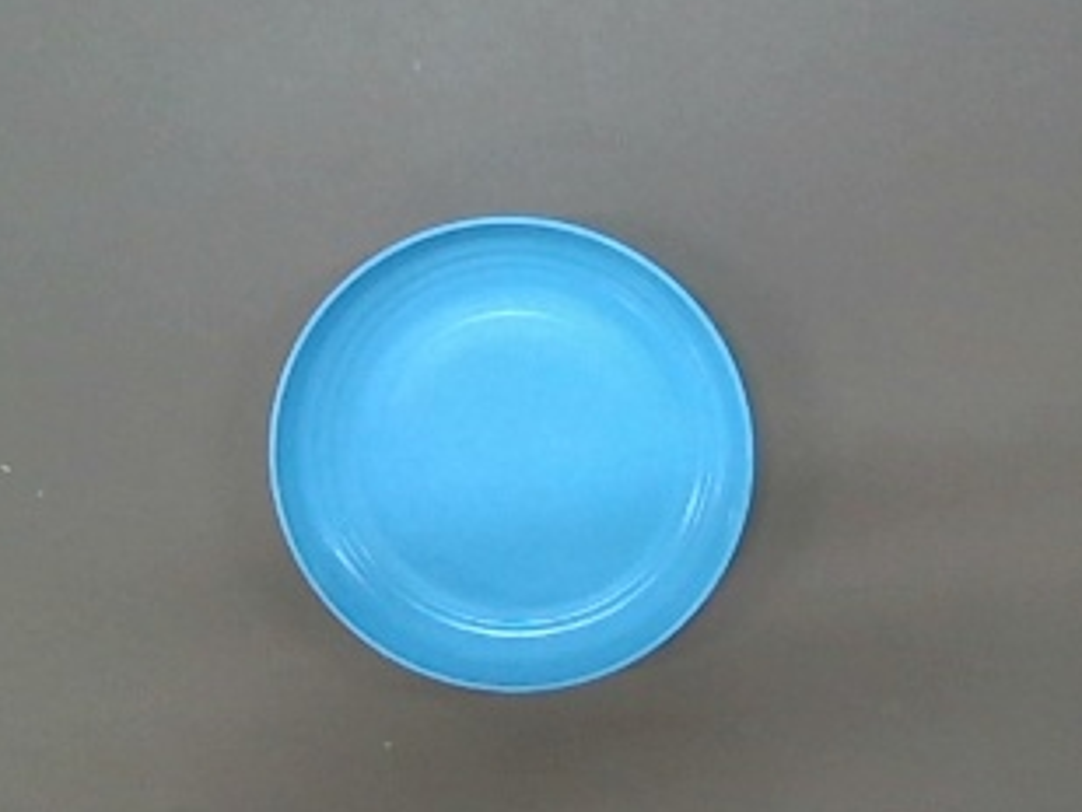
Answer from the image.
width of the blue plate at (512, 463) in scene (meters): 0.196
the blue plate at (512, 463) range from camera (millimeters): 573
